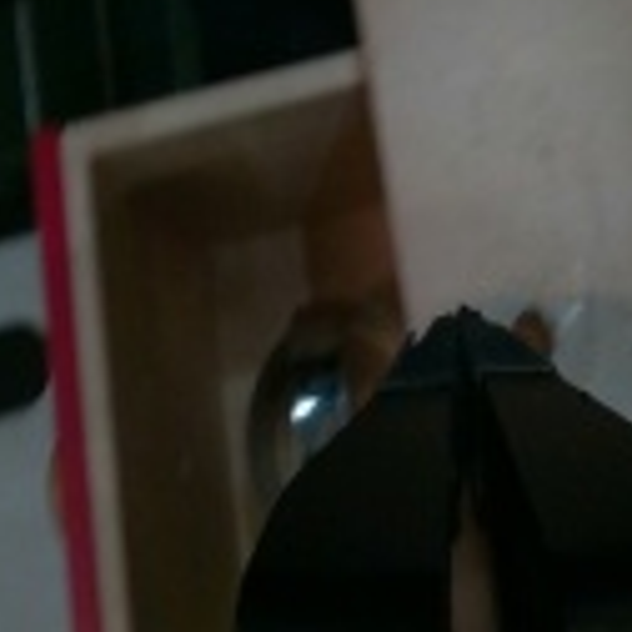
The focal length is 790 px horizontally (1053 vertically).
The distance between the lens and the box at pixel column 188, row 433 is 200 millimeters.
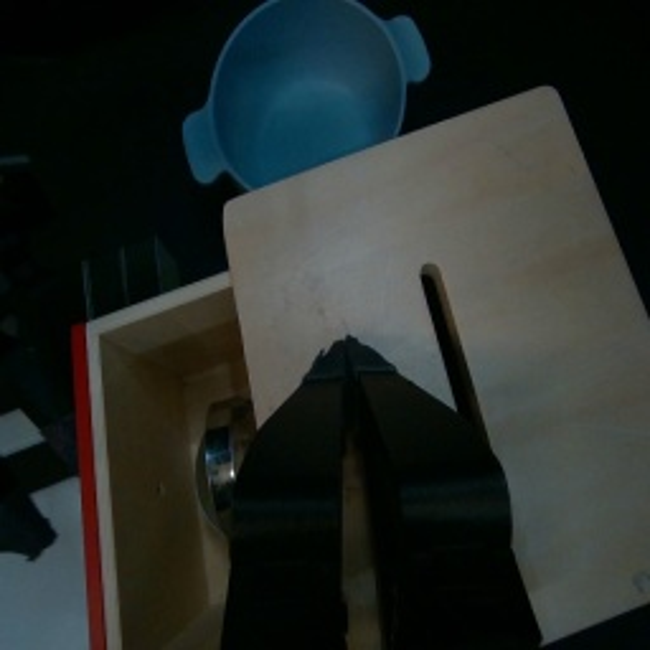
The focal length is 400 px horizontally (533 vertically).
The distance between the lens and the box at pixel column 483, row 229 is 132 millimeters.
